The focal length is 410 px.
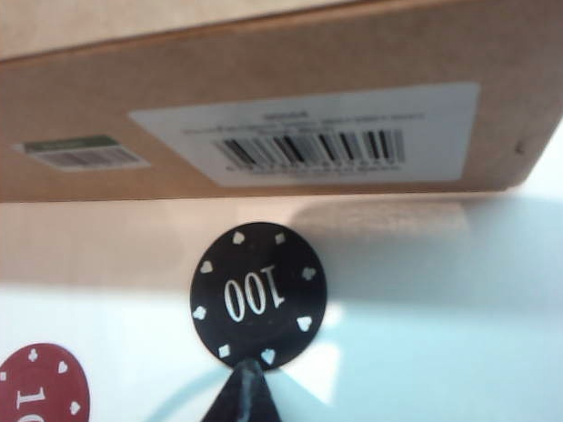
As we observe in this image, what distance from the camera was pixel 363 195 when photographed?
0.364 ft

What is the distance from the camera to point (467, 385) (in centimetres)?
9.3

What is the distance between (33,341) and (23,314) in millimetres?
10

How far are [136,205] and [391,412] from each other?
0.307 feet

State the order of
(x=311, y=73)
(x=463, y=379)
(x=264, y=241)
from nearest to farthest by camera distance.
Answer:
(x=311, y=73) → (x=463, y=379) → (x=264, y=241)

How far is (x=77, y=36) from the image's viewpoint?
61mm

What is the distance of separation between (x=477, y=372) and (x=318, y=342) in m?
0.037

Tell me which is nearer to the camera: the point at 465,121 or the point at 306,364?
the point at 465,121

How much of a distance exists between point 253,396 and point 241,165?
0.051m

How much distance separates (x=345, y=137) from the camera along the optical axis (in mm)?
81

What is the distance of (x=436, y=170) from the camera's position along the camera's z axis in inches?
3.62

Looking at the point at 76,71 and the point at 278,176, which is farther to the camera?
the point at 278,176

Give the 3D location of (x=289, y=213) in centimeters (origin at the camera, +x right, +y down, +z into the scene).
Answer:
(0.2, 0.1, 11.6)

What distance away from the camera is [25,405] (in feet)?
0.414

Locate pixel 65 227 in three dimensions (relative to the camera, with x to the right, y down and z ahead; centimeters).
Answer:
(-7.2, 0.6, 13.9)

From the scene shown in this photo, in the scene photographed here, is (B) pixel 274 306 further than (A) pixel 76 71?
Yes

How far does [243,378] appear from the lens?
9.2 cm

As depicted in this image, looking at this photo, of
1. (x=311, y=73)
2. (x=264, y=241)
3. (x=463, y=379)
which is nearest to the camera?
(x=311, y=73)

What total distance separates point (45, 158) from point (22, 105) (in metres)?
0.028

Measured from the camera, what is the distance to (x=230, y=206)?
0.122 meters

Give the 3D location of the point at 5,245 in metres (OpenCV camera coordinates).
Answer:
(-0.096, 0.012, 0.146)

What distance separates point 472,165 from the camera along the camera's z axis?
8.8 centimetres

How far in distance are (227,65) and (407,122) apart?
3.3 centimetres
